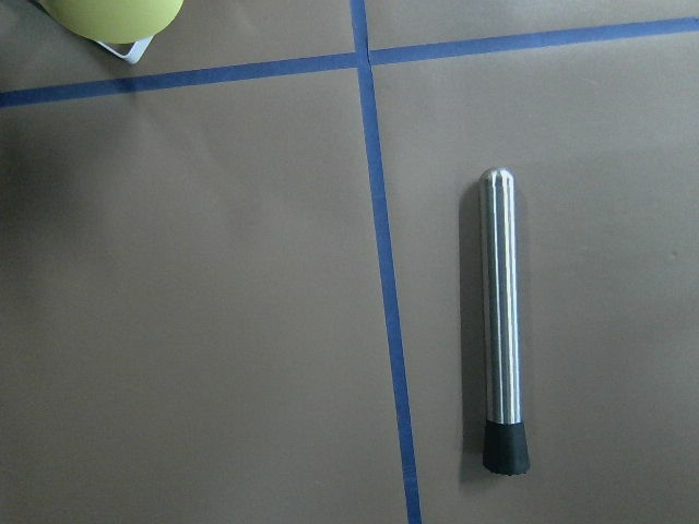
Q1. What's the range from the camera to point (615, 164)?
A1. 35.5 cm

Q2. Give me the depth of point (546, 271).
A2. 36.0 cm

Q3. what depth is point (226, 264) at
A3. 35.1 cm

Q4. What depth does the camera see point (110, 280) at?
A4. 34.8 cm

